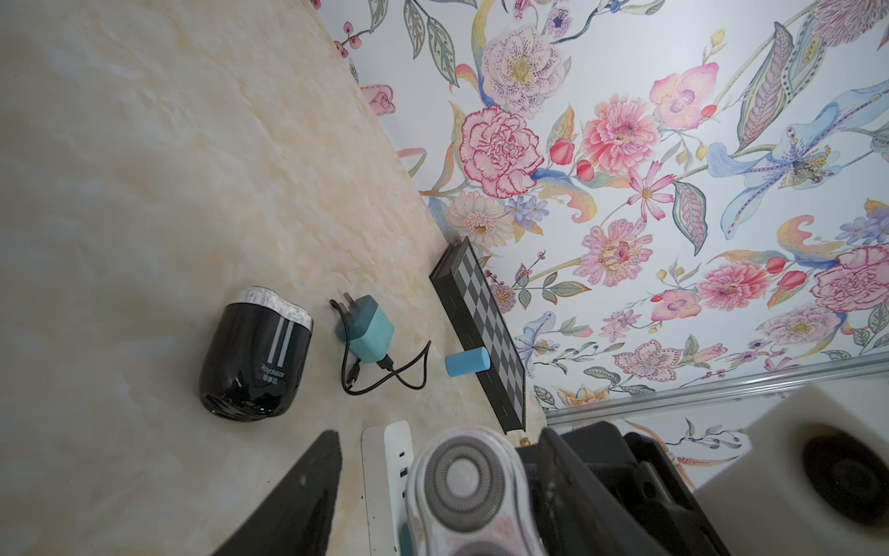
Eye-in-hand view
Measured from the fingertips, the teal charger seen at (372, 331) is 19 centimeters away.
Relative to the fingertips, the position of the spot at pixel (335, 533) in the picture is lower.
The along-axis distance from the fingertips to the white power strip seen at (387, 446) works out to 11 centimeters.
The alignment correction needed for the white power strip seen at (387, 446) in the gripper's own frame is 4 centimeters left and 15 centimeters down.
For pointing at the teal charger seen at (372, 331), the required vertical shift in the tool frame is down.
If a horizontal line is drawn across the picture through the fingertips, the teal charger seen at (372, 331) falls above it.
